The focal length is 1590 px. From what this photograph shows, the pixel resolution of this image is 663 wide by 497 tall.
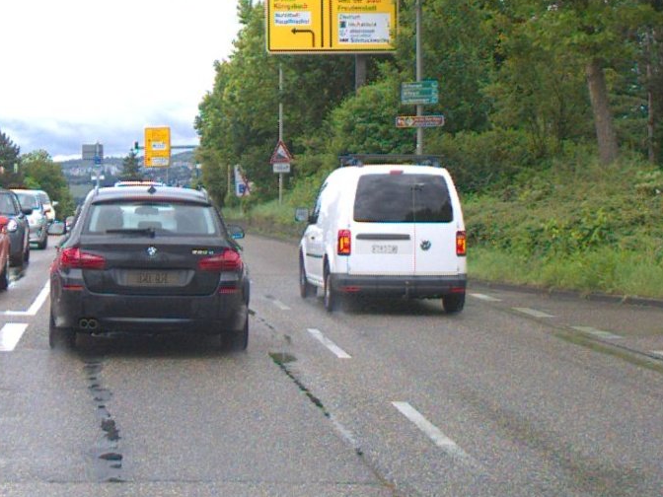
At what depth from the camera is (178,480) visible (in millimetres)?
8328

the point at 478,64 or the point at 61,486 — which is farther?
the point at 478,64

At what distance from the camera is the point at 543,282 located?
2472 cm

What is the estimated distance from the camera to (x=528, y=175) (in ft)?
106

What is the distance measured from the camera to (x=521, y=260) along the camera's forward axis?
1029 inches

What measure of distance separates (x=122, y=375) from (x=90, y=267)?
1.20 metres

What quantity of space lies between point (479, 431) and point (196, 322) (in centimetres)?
401

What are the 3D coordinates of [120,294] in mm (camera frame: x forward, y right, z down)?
(13443, -1785, 376)

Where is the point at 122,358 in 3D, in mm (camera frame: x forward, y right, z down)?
(14042, -1841, 932)

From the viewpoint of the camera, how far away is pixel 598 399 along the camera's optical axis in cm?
1163

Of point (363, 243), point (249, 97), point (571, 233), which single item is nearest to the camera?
point (363, 243)

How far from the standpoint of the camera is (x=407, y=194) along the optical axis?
19353 millimetres

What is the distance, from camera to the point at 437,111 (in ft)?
125

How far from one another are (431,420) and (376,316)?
28.3ft

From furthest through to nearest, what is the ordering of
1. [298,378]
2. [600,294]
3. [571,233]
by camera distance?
1. [571,233]
2. [600,294]
3. [298,378]

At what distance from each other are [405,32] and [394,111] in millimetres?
1861

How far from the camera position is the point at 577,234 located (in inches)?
1000

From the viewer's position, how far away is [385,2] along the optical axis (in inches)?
1711

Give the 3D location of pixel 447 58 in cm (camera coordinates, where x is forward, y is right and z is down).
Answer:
(3913, 280, -441)

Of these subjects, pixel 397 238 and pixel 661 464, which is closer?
pixel 661 464

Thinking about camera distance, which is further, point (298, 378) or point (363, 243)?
point (363, 243)

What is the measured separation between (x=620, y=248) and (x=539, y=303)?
244 cm

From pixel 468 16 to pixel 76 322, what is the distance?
2649cm
